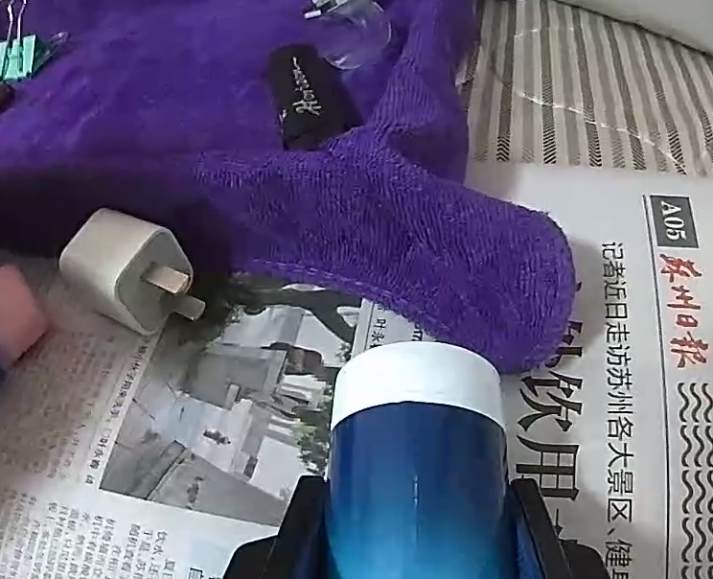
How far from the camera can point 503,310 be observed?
0.433 ft

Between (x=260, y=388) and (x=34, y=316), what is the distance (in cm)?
8.3

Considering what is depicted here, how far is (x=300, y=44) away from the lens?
23.2 cm

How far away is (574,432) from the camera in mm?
127

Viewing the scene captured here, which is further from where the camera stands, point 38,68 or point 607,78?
point 38,68

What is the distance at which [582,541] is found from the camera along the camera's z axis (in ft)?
0.37

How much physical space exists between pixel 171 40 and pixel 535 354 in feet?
0.83

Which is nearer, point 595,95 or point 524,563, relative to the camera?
point 524,563

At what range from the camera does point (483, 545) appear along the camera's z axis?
0.291 ft

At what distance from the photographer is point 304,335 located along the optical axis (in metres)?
0.16

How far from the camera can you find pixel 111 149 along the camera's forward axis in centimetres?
22.7

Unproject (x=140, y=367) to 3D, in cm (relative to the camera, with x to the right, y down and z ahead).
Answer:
(-6.3, 2.1, 16.2)

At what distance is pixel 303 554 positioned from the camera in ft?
0.29

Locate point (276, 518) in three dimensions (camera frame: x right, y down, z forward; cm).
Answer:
(-1.9, 5.2, 12.8)

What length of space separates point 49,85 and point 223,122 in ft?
0.47

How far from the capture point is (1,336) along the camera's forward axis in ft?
0.53

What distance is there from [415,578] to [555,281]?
7.4 cm

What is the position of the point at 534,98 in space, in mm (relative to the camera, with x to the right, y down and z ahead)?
(67, -76, 213)

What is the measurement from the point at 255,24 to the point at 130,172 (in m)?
0.15

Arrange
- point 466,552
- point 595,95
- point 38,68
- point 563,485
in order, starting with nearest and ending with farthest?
point 466,552
point 563,485
point 595,95
point 38,68

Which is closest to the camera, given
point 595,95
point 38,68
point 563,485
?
point 563,485

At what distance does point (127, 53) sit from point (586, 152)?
0.24 metres

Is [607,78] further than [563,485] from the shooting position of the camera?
Yes
